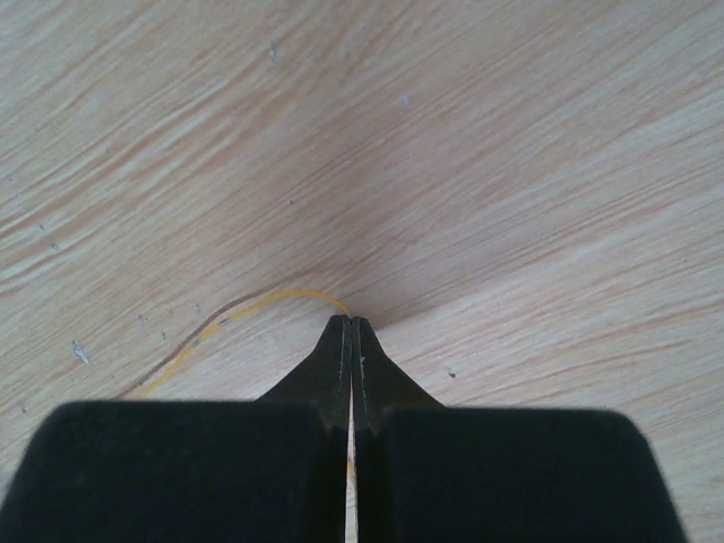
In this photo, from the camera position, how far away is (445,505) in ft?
0.088

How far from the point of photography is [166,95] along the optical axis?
13.3cm

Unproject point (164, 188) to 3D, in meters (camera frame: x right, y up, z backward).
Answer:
(-0.059, 0.025, -0.142)

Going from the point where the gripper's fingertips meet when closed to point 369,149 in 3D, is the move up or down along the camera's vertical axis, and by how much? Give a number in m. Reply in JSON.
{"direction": "up", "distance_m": 0.055}

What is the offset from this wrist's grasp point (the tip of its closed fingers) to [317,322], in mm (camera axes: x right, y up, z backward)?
(-5, -1, -6)

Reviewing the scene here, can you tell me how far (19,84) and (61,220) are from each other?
0.136 ft

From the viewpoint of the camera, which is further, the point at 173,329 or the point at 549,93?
the point at 173,329

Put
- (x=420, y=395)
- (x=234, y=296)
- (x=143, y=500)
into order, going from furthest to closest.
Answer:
1. (x=234, y=296)
2. (x=420, y=395)
3. (x=143, y=500)

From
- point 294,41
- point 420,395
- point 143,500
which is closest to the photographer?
point 143,500

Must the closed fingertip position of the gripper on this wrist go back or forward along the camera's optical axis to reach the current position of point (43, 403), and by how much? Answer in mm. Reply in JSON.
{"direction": "forward", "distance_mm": 20}

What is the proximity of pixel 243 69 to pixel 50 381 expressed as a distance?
135 mm

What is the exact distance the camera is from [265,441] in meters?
0.036

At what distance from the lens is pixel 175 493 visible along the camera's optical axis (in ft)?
0.092

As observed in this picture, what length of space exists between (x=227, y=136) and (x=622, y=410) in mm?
174

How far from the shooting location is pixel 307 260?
0.486 feet

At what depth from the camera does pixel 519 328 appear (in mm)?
153

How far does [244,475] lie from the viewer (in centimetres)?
3.3

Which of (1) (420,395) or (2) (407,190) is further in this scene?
(2) (407,190)

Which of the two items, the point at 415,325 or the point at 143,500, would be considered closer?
the point at 143,500

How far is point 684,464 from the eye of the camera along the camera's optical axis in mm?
170

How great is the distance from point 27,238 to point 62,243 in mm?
12

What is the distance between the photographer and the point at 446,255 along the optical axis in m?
0.146

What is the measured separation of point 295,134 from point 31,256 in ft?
0.327

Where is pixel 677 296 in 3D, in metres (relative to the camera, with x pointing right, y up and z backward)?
(0.116, -0.010, -0.148)

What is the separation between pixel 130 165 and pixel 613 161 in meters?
0.153

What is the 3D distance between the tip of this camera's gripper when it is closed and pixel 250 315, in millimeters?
29

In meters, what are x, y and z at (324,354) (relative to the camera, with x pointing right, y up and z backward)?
(-0.006, -0.021, -0.104)
